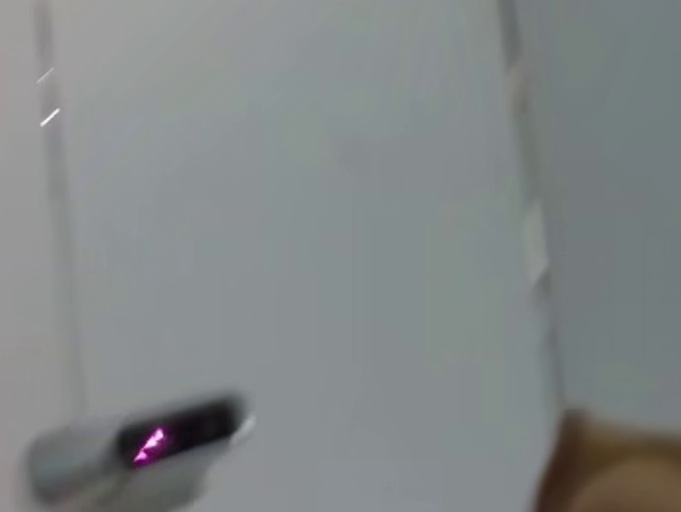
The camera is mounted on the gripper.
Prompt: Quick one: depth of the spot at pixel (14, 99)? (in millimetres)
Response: around 896 mm

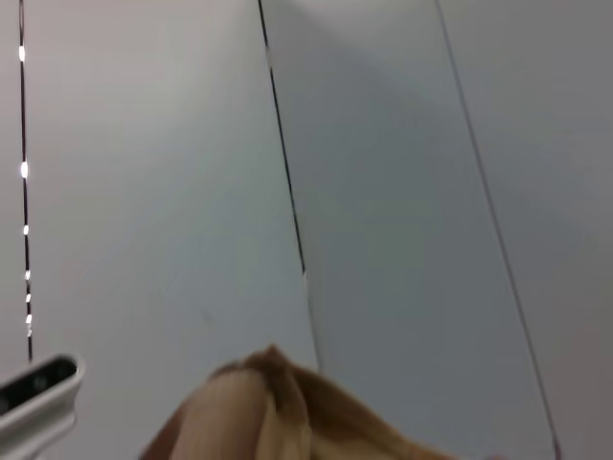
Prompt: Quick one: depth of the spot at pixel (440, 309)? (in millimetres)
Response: around 665 mm

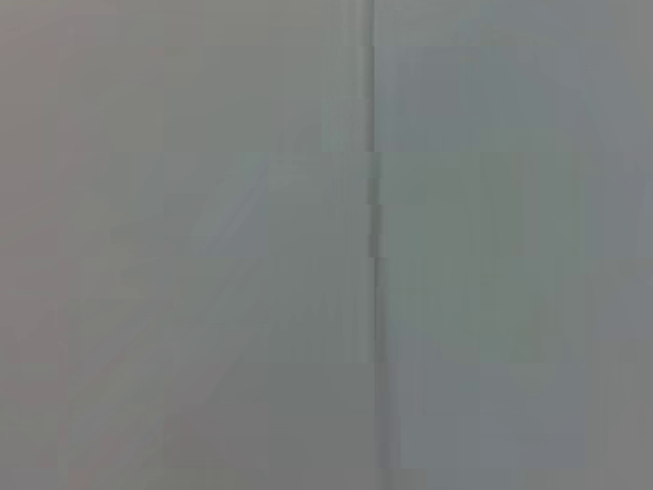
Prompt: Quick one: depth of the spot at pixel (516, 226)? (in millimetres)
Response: around 557 mm

